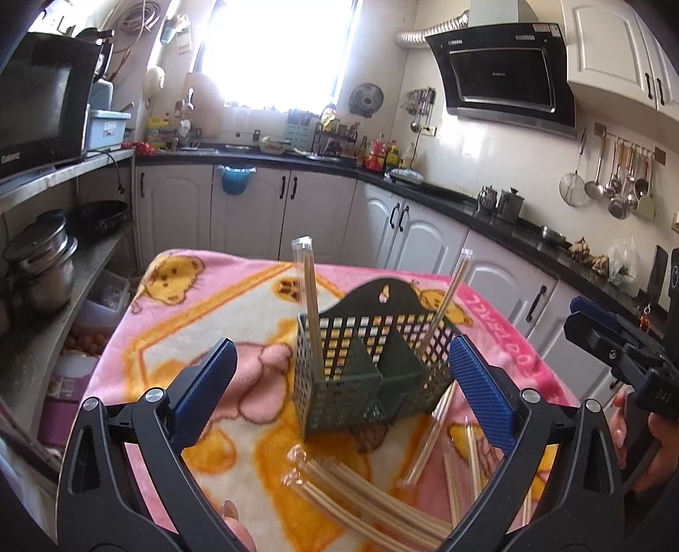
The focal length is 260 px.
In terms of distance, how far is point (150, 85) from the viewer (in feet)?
3.053

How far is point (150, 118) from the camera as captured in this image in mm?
1140

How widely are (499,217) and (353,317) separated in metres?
1.190

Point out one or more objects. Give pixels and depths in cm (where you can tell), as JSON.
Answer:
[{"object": "black counter", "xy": [488, 212]}, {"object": "pink blanket", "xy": [178, 323], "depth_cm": 34.7}, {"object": "dark green slotted utensil basket", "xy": [374, 365]}]

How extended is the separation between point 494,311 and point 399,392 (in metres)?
0.466

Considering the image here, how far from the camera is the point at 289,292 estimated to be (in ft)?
1.619

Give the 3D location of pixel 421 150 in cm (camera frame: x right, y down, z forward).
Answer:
(61.6, -90.0, 175.1)

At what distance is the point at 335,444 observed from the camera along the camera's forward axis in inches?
9.46

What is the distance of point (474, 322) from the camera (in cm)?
52.6

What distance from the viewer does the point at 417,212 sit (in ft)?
3.677

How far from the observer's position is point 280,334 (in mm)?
385

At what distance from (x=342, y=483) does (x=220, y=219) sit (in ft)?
4.364

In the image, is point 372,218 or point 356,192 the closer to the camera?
point 372,218

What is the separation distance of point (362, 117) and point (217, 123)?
43.96 inches

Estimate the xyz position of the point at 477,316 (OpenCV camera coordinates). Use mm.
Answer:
(330, 108, 558)

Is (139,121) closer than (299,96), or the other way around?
(139,121)

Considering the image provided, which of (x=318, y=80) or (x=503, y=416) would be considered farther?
(x=318, y=80)

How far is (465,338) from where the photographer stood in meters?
0.101
